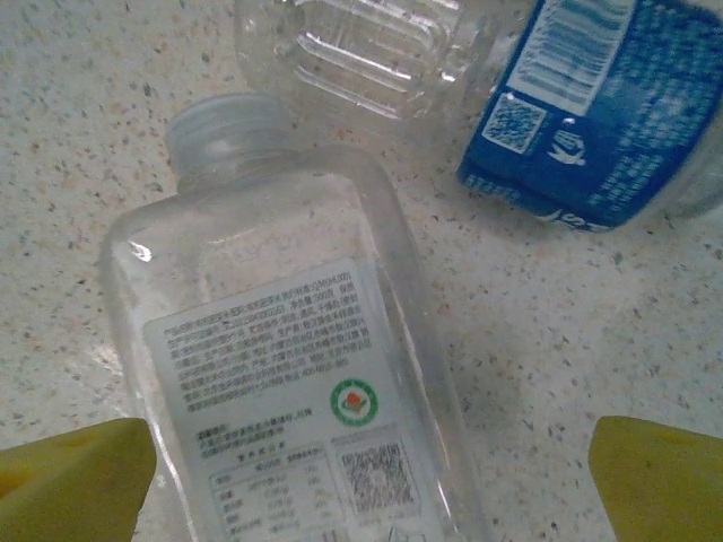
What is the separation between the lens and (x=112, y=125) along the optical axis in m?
0.173

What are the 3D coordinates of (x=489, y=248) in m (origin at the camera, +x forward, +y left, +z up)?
(0.162, -0.046, 0.010)

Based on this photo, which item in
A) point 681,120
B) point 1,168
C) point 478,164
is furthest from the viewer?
point 1,168

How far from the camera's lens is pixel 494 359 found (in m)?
0.162

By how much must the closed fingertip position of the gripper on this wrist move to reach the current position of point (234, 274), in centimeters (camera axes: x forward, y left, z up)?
(1.2, 3.2, 3.5)

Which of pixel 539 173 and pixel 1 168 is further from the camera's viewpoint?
pixel 1 168

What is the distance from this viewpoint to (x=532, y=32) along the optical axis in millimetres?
103

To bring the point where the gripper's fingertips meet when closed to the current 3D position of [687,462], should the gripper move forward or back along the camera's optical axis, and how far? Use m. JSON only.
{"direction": "back", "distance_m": 0.024}

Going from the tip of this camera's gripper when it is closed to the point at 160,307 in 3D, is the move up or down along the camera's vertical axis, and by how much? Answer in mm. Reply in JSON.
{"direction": "up", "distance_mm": 27}

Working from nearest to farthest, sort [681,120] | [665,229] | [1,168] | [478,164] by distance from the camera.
1. [681,120]
2. [478,164]
3. [665,229]
4. [1,168]

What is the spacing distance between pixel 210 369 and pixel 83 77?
144mm

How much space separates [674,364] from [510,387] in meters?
0.059

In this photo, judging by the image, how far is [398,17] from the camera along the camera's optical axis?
16.4 cm

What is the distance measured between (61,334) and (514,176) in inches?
6.99

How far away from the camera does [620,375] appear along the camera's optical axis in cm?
15.8

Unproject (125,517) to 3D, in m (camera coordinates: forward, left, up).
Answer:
(0.084, 0.045, -0.046)

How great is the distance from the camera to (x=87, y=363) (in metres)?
0.174

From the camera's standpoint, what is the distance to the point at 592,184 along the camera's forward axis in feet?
0.368

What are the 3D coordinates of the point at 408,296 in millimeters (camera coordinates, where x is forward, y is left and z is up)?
(141, -14, -7)

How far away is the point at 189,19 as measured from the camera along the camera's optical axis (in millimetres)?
171

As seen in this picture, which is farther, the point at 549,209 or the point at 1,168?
the point at 1,168

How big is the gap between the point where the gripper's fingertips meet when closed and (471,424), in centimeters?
8.2

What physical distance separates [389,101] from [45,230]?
0.145 meters

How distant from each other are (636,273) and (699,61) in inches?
3.18

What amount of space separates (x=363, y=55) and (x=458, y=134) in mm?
47

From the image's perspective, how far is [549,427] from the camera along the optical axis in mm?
160

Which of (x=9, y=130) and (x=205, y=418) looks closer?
(x=205, y=418)
